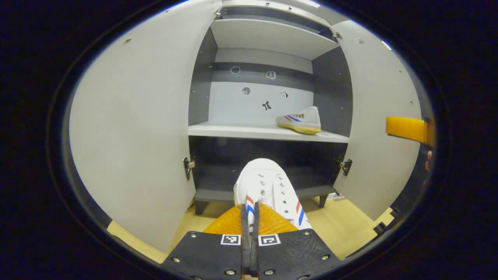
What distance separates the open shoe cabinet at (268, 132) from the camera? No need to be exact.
294 millimeters.
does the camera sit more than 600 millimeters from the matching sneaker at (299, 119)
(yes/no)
No.
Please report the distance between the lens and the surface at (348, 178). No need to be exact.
285 millimeters.
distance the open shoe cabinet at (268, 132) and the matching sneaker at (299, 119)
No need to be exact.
103 millimeters.
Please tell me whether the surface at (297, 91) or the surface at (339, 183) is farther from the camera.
The surface at (297, 91).
